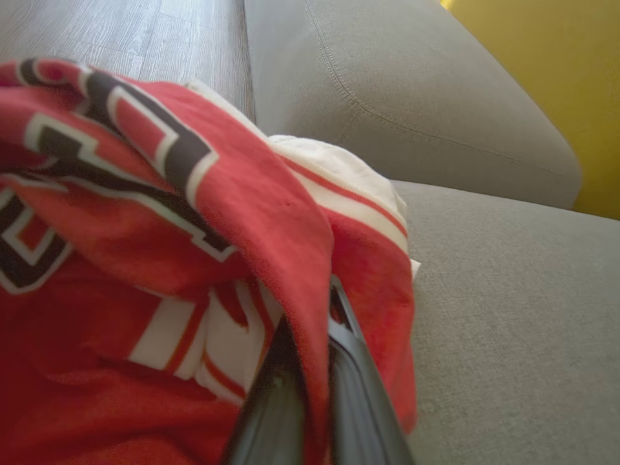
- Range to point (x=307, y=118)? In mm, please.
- 445 mm
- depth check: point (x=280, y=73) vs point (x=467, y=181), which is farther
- Point (x=280, y=73)
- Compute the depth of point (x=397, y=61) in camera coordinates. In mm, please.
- 477 mm
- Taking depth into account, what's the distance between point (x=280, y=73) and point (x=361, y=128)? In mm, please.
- 243 mm
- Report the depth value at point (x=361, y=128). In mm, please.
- 406 mm
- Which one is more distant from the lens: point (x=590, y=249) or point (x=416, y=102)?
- Point (x=416, y=102)
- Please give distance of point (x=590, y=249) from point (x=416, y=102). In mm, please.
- 266 mm
